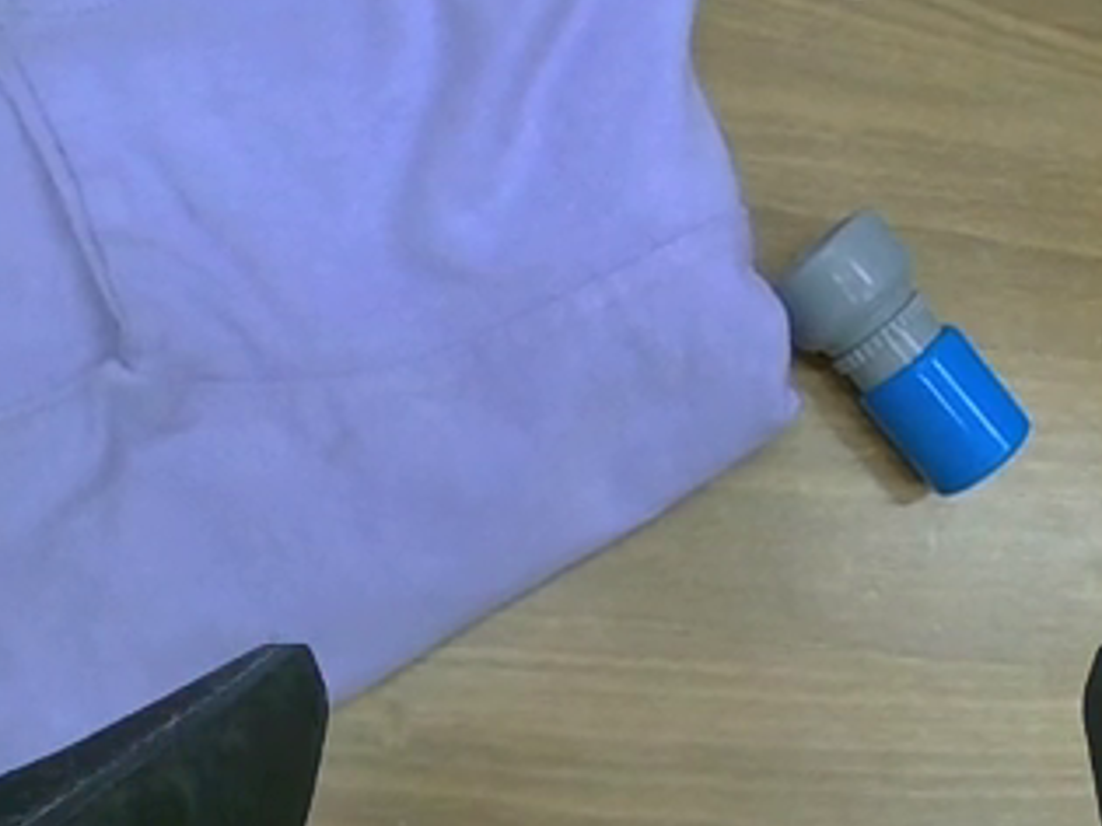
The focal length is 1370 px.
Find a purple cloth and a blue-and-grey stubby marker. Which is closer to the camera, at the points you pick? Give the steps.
Purple cloth: at (271, 278), depth ≈ 26.9 cm
Blue-and-grey stubby marker: at (932, 393), depth ≈ 30.5 cm
Compare the depths: 26.9 < 30.5
Closer to the camera: purple cloth
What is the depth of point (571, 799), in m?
0.30
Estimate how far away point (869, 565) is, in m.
0.33
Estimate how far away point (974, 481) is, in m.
0.31
